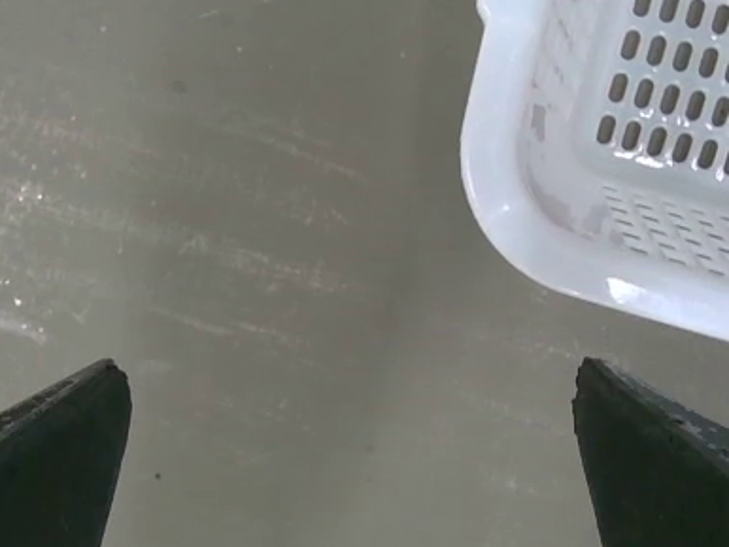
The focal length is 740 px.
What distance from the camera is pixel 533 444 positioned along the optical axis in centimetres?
29.9

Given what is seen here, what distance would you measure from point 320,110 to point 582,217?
0.13 meters

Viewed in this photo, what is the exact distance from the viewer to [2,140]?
12.33 inches

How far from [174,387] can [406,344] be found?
10.1 centimetres

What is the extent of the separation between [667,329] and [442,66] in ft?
0.44

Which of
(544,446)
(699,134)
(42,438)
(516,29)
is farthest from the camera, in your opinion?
(544,446)

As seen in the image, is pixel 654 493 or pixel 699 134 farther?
pixel 699 134

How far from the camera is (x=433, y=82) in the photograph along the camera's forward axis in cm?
28.8

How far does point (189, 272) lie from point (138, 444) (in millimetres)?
80

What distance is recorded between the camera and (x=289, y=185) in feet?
0.98

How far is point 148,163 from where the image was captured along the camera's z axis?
1.005 feet

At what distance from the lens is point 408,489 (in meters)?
0.31

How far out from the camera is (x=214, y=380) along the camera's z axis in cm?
31.3

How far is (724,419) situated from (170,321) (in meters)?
0.23

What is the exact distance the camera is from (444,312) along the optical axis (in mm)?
297

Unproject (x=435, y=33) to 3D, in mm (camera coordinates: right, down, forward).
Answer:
(27, -93, 285)

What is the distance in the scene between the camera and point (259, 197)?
30.2cm

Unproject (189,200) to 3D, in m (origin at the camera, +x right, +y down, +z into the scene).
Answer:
(-0.072, -0.030, 0.306)

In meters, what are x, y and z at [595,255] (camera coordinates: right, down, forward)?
(0.058, -0.004, 0.184)

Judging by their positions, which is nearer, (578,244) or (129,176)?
(578,244)

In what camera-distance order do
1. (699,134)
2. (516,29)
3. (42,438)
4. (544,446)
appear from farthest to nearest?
(544,446), (699,134), (516,29), (42,438)

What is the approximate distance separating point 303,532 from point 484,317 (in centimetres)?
12.1

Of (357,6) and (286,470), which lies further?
(286,470)
